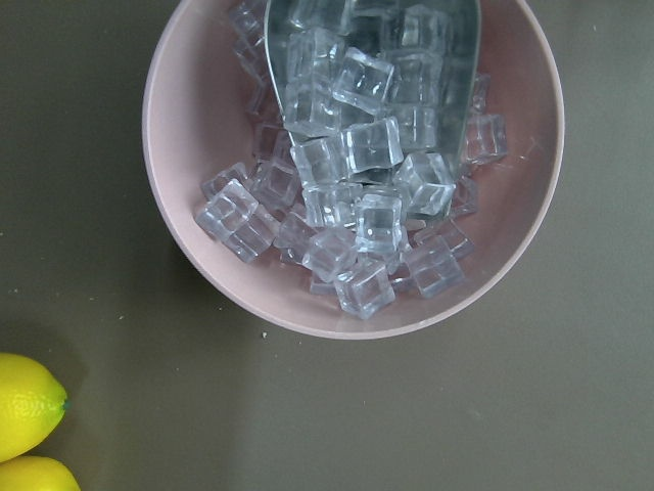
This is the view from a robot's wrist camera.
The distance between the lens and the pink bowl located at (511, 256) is 23 cm.
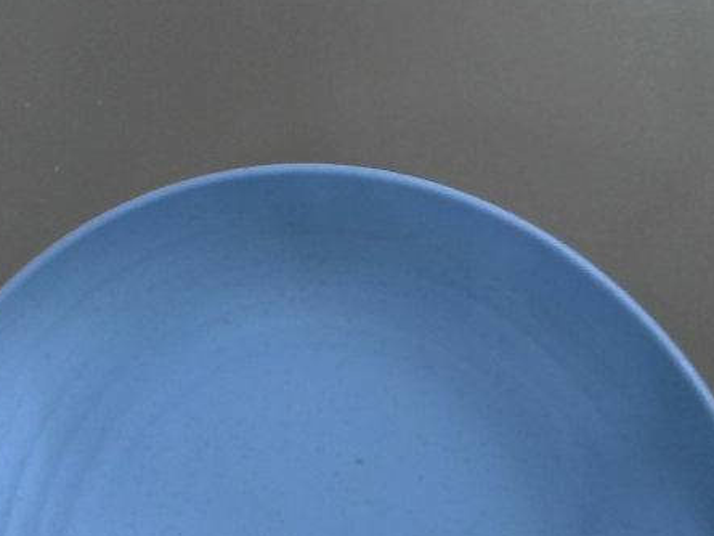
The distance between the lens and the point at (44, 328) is 21 cm.
